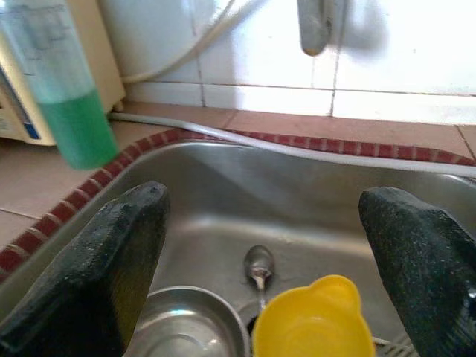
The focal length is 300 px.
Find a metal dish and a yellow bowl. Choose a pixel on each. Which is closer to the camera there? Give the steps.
Metal dish: at (187, 321), depth: about 34.6 cm
Yellow bowl: at (314, 320), depth: about 29.6 cm
Depths: 29.6 < 34.6
Closer to the camera: yellow bowl
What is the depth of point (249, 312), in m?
0.35
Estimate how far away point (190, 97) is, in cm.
45.7
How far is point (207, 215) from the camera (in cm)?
43.9
